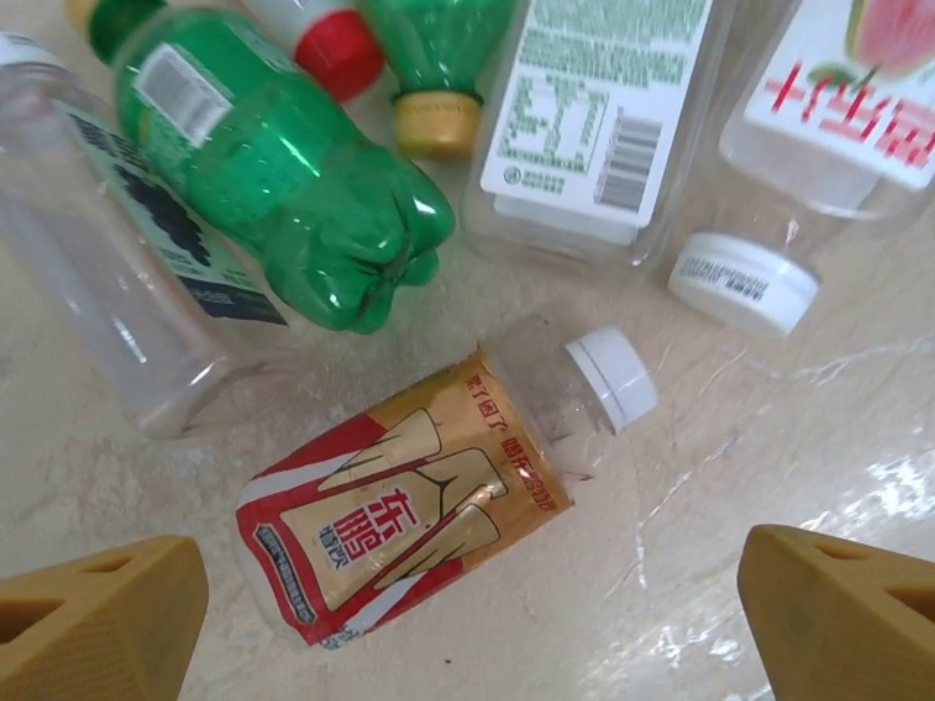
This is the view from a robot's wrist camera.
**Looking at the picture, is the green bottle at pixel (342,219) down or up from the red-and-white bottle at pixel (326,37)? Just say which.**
down

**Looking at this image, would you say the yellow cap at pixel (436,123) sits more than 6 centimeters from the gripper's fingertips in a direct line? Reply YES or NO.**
YES

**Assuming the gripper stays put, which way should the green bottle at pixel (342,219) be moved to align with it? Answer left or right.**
right

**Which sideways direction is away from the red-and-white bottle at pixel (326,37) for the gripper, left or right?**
right

